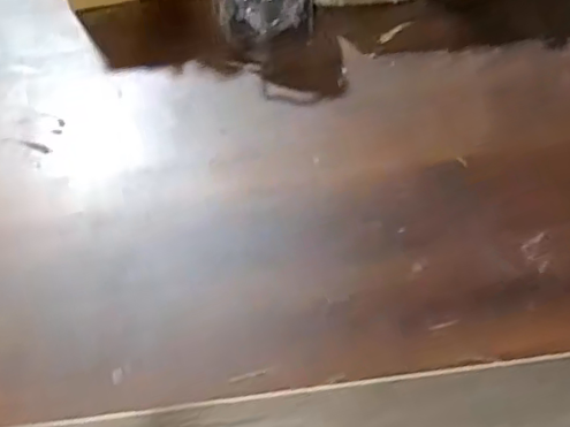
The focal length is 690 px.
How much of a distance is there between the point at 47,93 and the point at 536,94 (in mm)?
452

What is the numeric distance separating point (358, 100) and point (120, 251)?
0.25m

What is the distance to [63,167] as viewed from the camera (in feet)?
2.02

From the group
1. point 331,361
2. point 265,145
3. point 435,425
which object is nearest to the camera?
point 435,425

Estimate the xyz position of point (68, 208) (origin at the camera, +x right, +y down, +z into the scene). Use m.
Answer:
(-0.189, -0.004, 0.597)

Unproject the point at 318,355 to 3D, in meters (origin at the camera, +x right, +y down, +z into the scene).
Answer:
(0.025, 0.108, 0.554)

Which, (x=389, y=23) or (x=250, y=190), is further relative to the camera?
(x=389, y=23)

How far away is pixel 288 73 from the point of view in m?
0.65

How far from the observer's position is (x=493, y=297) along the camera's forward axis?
0.57m

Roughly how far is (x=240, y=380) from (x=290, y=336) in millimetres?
52

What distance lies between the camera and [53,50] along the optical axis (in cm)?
67.3

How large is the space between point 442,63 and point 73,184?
1.173ft

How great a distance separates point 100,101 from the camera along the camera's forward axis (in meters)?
0.65

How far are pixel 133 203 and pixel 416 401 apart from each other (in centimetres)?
31.9

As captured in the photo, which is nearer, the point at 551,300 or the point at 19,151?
the point at 551,300

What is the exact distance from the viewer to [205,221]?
598 mm

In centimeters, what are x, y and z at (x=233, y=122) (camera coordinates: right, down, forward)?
(-4.8, -8.4, 63.1)

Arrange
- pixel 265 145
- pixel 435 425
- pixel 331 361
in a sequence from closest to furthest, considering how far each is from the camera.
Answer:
1. pixel 435 425
2. pixel 331 361
3. pixel 265 145

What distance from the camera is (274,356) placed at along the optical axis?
55.7 cm

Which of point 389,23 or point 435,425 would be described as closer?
point 435,425

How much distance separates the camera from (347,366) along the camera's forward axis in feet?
1.79

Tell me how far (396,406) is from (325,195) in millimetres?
240

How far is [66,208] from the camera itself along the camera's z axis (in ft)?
1.96
